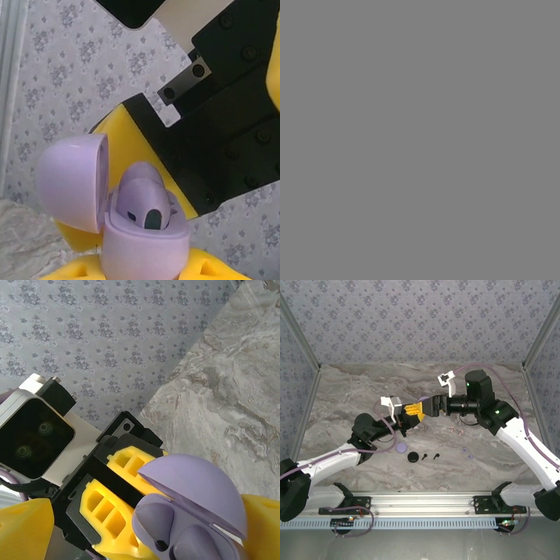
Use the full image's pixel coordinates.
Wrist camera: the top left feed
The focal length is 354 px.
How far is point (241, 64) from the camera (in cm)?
13.1
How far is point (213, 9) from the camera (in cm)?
14.4
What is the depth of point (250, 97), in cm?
13.8
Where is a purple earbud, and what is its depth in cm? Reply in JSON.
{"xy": [143, 203], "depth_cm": 7.8}
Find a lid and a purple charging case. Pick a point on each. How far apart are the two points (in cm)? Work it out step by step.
Lid: pixel (74, 183), depth ≈ 7.5 cm
Purple charging case: pixel (146, 267), depth ≈ 7.4 cm
Gap in the image plane ≈ 2.3 cm
Depth gap = 7.5 - 7.4 = 0.1 cm
Total distance = sqrt(gap in the image plane^2 + depth gap^2) = sqrt(2.3^2 + 0.1^2) = 2.3 cm
